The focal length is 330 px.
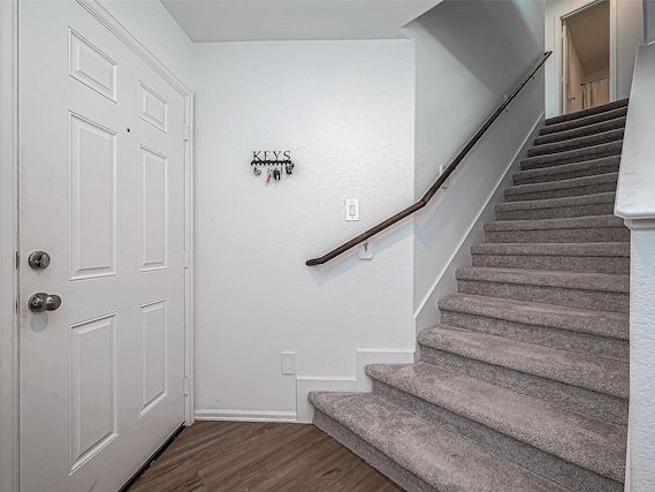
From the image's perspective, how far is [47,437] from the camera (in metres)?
1.07

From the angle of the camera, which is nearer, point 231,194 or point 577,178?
point 231,194

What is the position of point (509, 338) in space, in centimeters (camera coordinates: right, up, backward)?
(95, -48, -171)

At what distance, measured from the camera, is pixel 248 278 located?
1.94 m

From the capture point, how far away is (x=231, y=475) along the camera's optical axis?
147cm

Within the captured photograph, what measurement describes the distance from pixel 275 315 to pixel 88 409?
0.93 metres

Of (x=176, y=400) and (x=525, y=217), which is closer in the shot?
(x=176, y=400)

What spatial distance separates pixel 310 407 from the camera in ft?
6.22

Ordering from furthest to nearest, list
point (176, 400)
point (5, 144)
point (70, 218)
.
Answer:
1. point (176, 400)
2. point (70, 218)
3. point (5, 144)

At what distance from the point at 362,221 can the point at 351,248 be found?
0.54ft

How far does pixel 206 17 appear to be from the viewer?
67.5 inches

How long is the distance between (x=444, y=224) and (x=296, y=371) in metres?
1.32

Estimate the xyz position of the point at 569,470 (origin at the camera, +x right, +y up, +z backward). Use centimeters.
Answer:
(81, -75, -109)

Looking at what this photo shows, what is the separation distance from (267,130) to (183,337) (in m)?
1.27

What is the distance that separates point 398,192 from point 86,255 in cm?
150

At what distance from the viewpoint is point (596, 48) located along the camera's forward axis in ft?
18.5

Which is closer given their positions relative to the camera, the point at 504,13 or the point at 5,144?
the point at 5,144

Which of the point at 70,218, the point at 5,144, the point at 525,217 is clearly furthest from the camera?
the point at 525,217

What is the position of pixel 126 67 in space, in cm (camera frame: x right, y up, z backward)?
(-85, 75, -141)

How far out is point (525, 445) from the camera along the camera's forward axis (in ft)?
3.90

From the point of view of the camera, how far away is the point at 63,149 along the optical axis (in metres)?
1.13

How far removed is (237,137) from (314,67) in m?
0.61

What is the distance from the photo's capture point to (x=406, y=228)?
1920mm
